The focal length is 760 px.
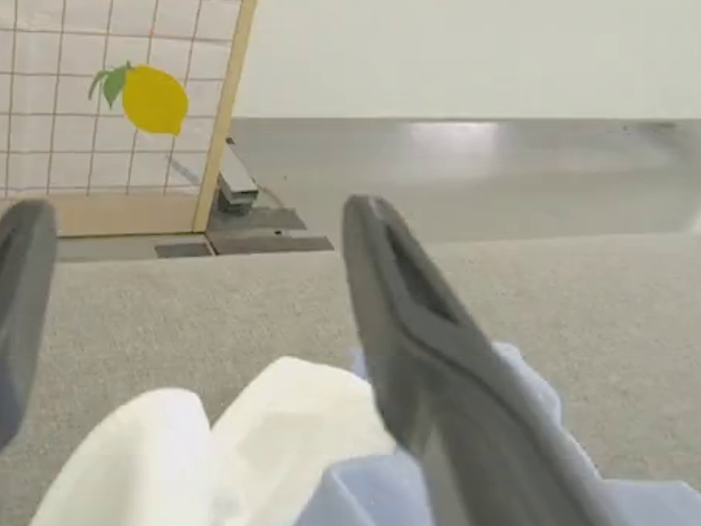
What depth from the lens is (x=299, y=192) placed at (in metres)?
1.212

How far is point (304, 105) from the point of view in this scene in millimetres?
1227

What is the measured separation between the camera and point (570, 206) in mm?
1443

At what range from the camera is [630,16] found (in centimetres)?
143.8

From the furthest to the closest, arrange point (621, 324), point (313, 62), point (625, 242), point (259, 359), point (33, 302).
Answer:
point (313, 62) → point (625, 242) → point (621, 324) → point (259, 359) → point (33, 302)

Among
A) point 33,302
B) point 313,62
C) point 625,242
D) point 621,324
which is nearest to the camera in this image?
point 33,302

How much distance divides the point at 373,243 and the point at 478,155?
4.741 feet

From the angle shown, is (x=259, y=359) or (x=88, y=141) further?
(x=88, y=141)

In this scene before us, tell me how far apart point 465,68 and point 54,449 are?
1.178 m

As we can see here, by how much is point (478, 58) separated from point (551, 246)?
86.6cm

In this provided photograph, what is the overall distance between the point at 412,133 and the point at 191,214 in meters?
0.627

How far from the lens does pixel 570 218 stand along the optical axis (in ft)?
4.598

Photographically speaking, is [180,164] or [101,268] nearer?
[101,268]

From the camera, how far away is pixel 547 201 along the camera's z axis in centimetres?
143.8

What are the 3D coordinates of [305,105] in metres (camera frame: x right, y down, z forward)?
(-0.070, -0.255, 1.229)

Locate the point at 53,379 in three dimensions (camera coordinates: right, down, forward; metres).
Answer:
(-0.120, 0.049, 0.299)

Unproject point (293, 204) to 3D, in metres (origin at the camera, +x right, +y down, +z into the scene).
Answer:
(-0.086, -0.089, 1.174)

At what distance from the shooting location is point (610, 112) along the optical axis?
1.586 m

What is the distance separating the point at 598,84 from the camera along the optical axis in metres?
1.514

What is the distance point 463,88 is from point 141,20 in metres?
0.713

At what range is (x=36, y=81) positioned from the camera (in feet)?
2.549

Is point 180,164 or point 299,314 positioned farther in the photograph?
point 180,164
